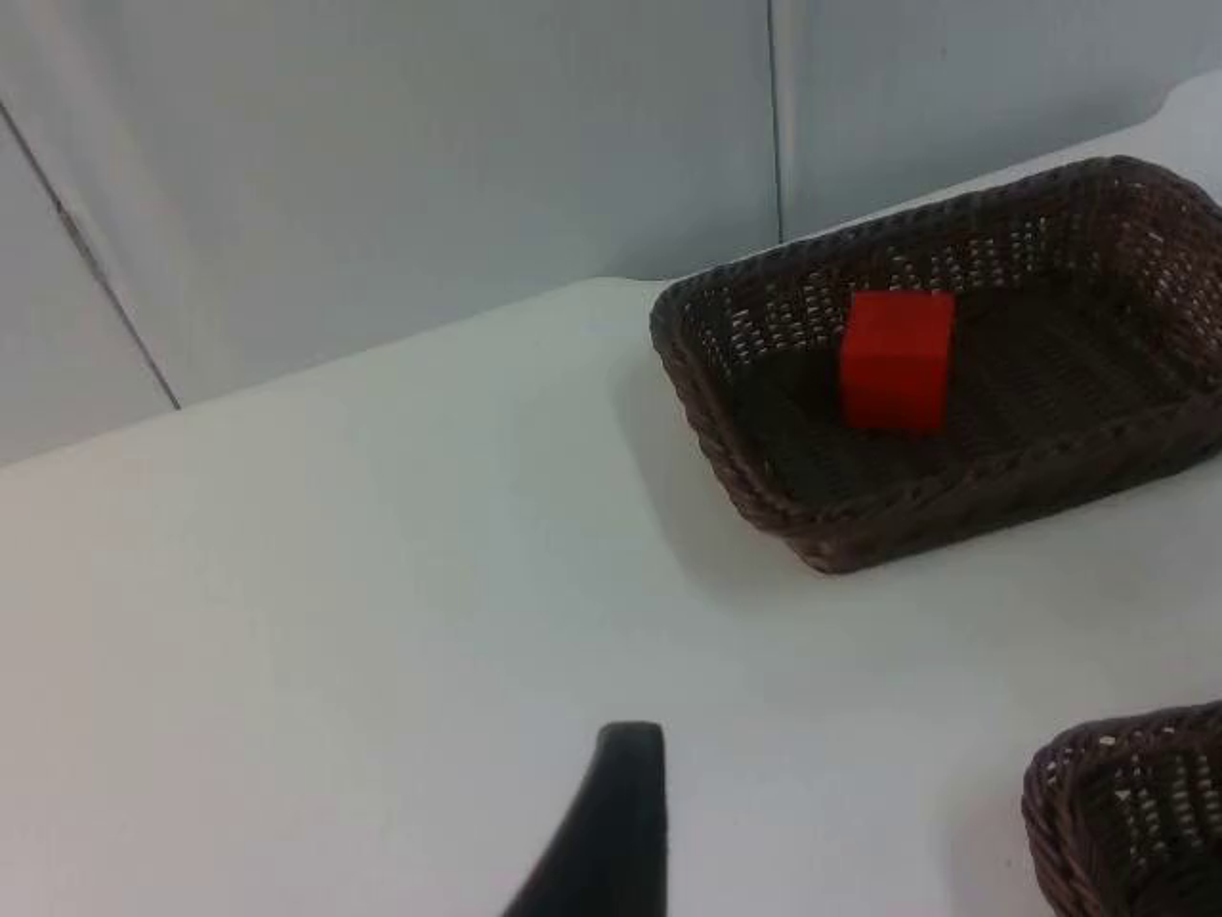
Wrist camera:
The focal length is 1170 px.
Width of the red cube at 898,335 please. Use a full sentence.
In reality, the red cube at 898,335 is 4.9 cm wide.
